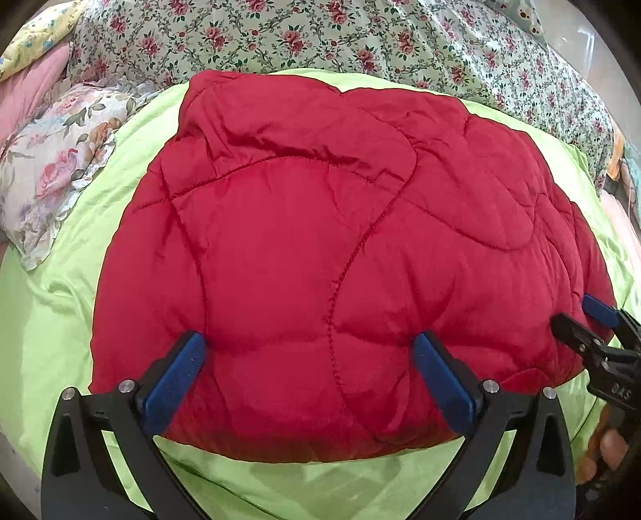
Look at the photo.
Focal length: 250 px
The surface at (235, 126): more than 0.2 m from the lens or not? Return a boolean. False
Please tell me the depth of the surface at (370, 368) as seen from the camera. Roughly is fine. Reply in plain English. Relative to the camera, the surface at (370, 368) sits at a depth of 0.10 m.
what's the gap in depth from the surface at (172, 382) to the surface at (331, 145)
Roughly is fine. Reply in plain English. Along the viewing axis, the surface at (331, 145) lies beyond the surface at (172, 382) by 0.08 m.
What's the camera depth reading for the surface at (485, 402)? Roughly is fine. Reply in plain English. The surface at (485, 402) has a depth from the camera of 0.05 m.
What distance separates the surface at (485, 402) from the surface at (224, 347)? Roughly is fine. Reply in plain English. The real-world distance between the surface at (485, 402) and the surface at (224, 347) is approximately 0.11 m.
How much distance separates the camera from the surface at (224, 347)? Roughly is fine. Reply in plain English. The surface at (224, 347) is at a depth of 0.10 m.
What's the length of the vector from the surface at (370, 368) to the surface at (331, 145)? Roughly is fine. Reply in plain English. The Euclidean distance from the surface at (370, 368) to the surface at (331, 145) measures 0.13 m.
